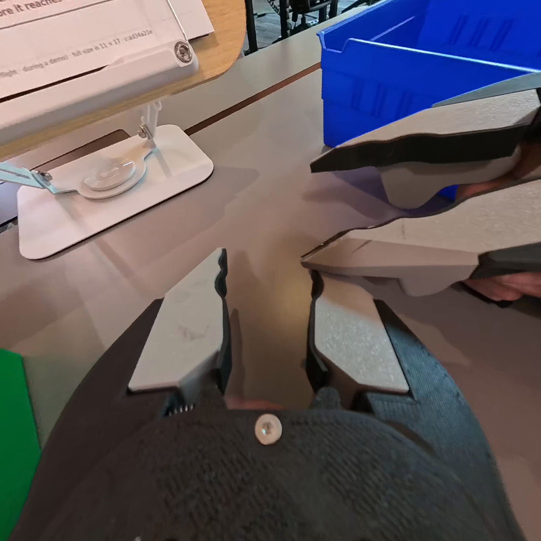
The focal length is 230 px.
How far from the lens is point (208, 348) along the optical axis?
72 millimetres

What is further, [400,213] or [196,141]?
[196,141]

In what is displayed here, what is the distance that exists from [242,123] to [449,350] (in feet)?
1.200

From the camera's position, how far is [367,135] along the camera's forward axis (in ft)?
0.412

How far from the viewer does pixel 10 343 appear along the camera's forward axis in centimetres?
18.8

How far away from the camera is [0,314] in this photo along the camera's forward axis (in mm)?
204

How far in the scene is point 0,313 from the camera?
0.204 meters

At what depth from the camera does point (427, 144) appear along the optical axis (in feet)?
0.376

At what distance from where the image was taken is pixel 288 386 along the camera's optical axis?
0.151m

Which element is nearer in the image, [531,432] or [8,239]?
[531,432]

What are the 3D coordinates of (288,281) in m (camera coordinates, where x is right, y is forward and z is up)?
(0.015, 0.192, -0.009)

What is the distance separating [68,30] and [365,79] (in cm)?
21.9

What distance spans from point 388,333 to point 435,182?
0.110 metres

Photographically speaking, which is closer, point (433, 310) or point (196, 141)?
point (433, 310)

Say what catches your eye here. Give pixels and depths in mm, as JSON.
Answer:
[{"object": "blue bin", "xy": [395, 82], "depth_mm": 185}, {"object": "grey table", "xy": [257, 204], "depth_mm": 244}]

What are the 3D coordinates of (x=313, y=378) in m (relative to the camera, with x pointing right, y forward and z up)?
(0.015, 0.079, -0.038)

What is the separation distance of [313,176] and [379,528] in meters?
0.269

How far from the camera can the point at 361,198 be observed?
0.233 m
